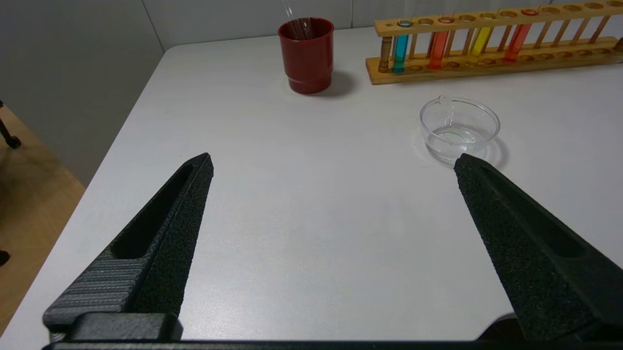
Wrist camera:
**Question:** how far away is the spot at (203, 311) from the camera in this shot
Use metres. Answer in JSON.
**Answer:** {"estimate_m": 0.282}

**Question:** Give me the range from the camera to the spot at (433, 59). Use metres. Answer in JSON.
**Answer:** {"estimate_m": 0.490}

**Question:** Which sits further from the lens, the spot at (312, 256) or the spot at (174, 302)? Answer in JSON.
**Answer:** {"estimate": "spot at (312, 256)"}

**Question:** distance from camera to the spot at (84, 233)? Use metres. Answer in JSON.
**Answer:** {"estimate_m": 0.350}

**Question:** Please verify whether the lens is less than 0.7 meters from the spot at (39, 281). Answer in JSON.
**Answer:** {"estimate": true}

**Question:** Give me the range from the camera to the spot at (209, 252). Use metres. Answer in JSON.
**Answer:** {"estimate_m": 0.321}

